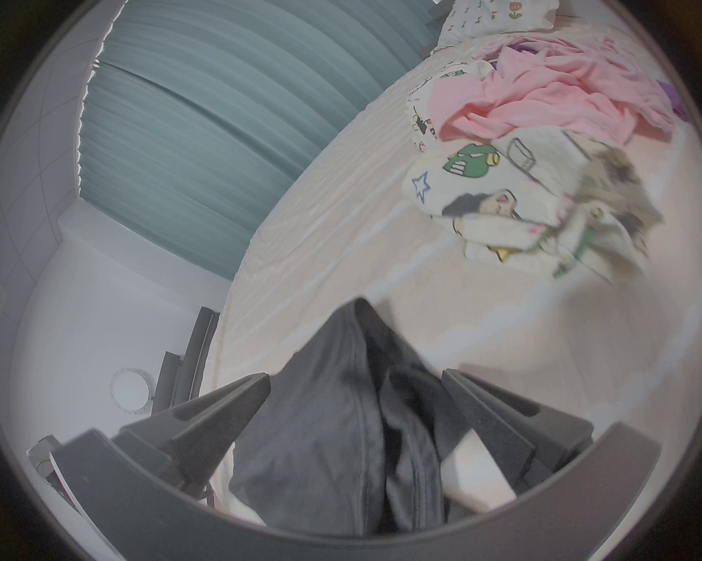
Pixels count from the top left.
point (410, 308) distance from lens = 14 cm
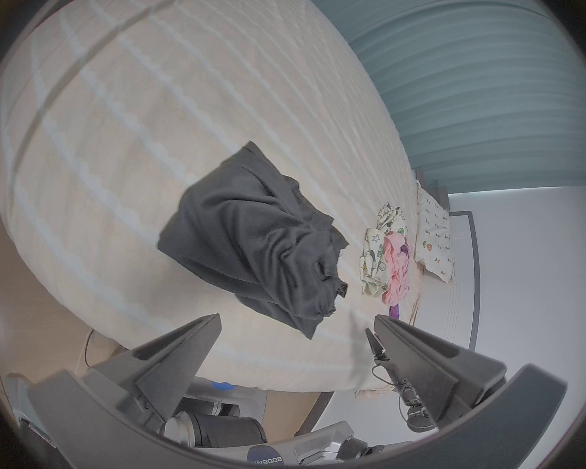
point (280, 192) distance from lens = 22 cm
